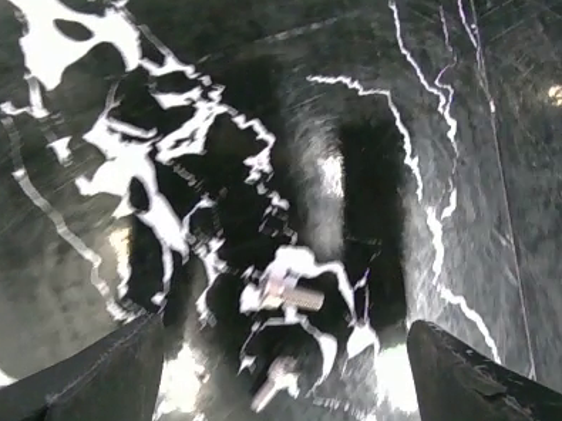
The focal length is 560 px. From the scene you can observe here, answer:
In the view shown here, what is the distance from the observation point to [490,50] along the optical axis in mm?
144

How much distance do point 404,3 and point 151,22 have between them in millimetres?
63

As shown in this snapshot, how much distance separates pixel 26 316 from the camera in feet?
0.504

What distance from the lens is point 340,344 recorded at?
0.521ft

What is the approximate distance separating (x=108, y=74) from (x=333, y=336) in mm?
92

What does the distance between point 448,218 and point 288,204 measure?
1.76 inches

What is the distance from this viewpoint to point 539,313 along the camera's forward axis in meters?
0.159

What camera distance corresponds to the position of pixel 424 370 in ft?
0.437

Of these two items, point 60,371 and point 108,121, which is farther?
point 108,121

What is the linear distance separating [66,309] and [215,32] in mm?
85

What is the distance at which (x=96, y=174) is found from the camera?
147mm

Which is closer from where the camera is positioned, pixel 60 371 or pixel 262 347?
pixel 60 371

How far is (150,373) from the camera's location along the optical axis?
131 mm

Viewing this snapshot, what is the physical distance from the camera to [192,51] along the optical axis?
0.466ft

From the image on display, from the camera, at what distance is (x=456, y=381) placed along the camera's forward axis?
0.350 ft

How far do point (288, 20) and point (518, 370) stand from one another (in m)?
0.120

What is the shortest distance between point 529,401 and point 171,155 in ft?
0.335

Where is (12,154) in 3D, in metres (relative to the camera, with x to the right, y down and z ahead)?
(-0.069, -0.014, 0.145)

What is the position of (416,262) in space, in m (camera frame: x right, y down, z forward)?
(0.038, 0.015, 0.155)

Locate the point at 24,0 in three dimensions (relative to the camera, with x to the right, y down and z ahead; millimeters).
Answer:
(-61, -50, 138)

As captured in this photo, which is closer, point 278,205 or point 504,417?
point 504,417
